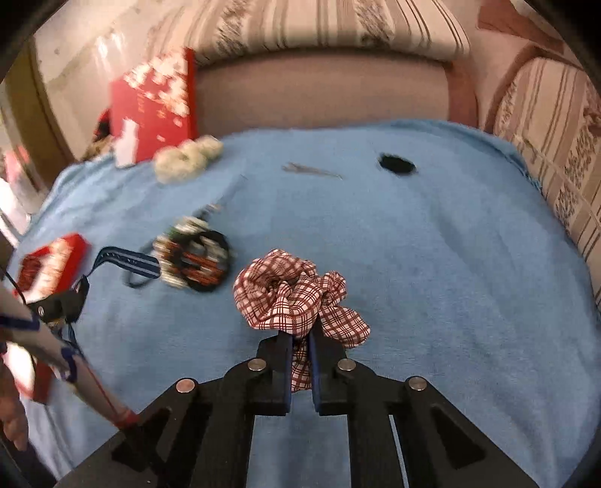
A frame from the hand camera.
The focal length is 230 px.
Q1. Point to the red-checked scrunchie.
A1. <293, 297>

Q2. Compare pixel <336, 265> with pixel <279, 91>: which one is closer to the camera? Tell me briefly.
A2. Pixel <336, 265> is closer to the camera.

